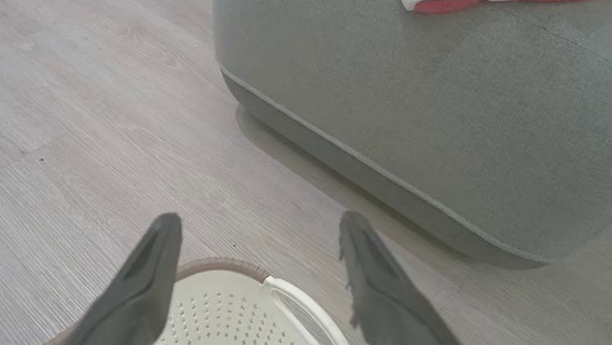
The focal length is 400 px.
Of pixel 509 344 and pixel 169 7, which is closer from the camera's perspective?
pixel 509 344

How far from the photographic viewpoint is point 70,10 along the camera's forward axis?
2.932 ft

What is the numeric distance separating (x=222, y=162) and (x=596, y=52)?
509 millimetres

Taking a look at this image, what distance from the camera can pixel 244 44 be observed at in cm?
57.5

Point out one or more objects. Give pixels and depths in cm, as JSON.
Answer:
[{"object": "basket", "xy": [258, 319], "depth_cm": 41.4}, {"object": "grey seat", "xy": [471, 122], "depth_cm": 44.2}]

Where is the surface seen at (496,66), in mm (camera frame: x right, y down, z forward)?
(184, -103, 406)

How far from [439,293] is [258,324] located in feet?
0.95

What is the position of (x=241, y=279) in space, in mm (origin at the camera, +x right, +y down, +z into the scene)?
(-64, 104, 385)

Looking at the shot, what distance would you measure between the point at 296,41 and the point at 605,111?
0.33 metres

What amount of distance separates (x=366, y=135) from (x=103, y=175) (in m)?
0.41

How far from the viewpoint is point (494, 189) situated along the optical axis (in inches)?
18.37

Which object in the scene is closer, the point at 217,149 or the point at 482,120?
the point at 482,120

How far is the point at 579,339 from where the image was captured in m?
0.58

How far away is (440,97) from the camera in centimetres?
44.6

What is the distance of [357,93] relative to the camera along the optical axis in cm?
50.2

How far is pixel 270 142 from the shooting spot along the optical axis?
0.72 m

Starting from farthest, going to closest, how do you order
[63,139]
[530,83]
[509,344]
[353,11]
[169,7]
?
[169,7]
[63,139]
[509,344]
[353,11]
[530,83]

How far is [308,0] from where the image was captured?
478 millimetres
